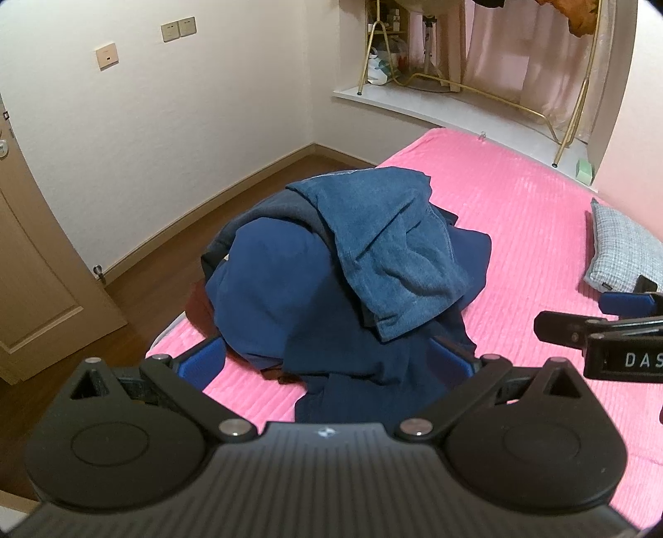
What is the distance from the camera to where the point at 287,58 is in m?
1.383

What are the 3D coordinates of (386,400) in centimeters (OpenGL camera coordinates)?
(9.1, -20.9, -44.0)

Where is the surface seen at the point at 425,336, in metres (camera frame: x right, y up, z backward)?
(0.157, -0.114, -0.469)

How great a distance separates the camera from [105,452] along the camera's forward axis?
41 mm

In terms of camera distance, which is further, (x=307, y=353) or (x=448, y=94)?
(x=448, y=94)

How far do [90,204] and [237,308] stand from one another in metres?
1.097

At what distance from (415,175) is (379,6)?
170.5 centimetres

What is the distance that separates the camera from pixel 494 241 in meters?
0.724

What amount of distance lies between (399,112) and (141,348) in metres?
1.643

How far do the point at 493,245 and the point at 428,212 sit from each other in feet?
1.056

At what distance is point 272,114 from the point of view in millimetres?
1551

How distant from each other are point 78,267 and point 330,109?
1542 mm

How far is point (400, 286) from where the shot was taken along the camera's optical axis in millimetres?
440

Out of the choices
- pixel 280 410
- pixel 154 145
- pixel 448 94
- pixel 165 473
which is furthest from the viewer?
pixel 448 94

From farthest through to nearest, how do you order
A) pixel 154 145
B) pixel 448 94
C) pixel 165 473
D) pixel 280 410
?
pixel 448 94 → pixel 154 145 → pixel 280 410 → pixel 165 473

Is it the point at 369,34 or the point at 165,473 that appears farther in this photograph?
the point at 369,34

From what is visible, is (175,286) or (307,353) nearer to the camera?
(307,353)

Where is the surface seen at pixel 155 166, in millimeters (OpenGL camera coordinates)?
(-790, 454, -1197)

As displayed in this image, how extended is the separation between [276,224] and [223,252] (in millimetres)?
127

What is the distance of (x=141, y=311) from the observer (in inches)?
46.29

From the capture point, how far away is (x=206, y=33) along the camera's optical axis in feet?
3.225

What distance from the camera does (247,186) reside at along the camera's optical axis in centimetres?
170.5

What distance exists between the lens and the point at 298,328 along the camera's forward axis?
464 mm
